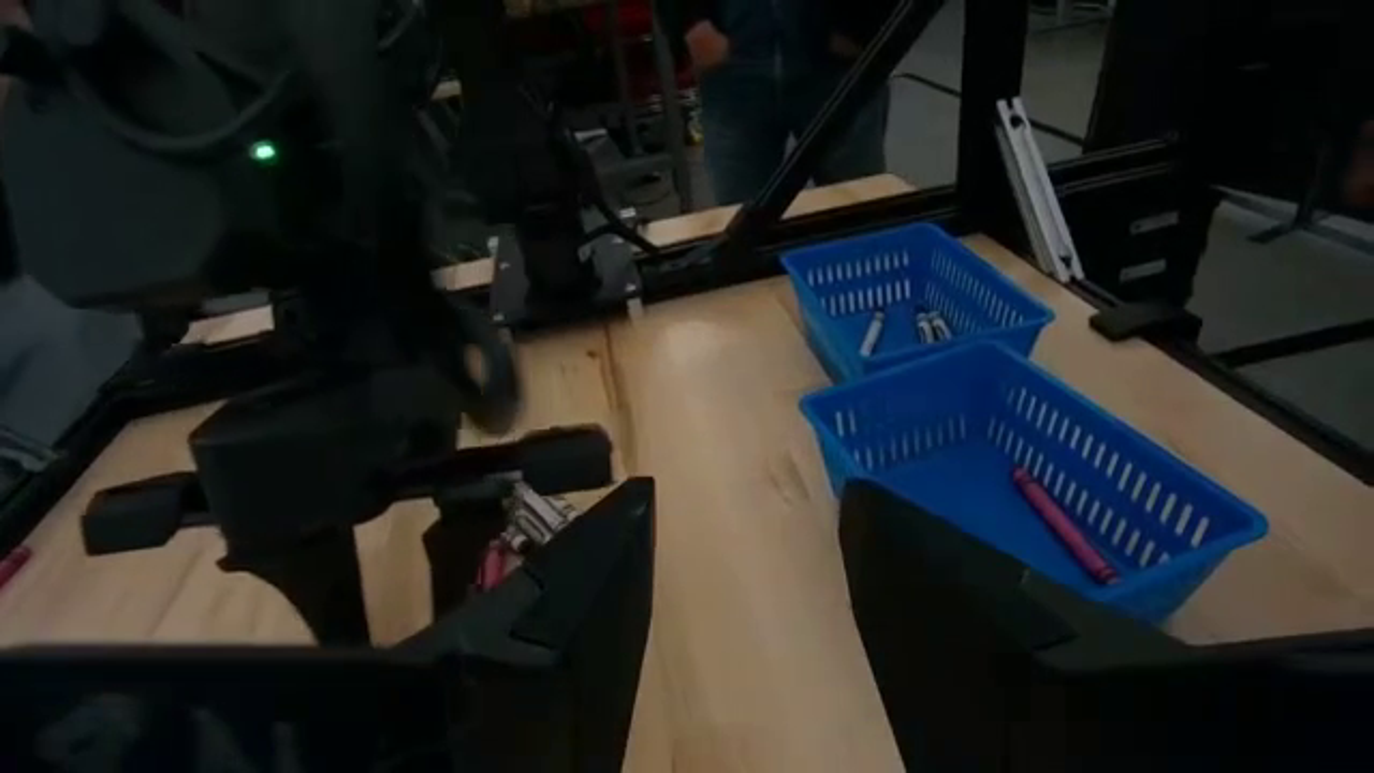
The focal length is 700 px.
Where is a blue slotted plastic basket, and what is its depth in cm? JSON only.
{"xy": [928, 428], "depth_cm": 36.8}
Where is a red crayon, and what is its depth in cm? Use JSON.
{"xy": [1095, 565], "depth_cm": 29.5}
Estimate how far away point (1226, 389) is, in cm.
39.0
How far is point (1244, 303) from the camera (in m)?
1.925
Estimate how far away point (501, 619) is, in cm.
6.2
